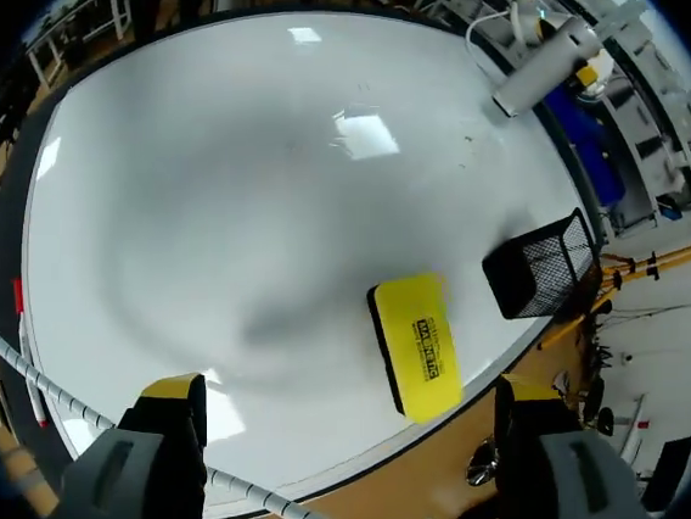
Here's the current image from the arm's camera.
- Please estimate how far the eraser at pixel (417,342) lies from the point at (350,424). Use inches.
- 3.2 inches
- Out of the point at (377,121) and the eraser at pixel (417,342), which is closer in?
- the eraser at pixel (417,342)
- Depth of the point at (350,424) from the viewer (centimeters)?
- 16.7 centimeters
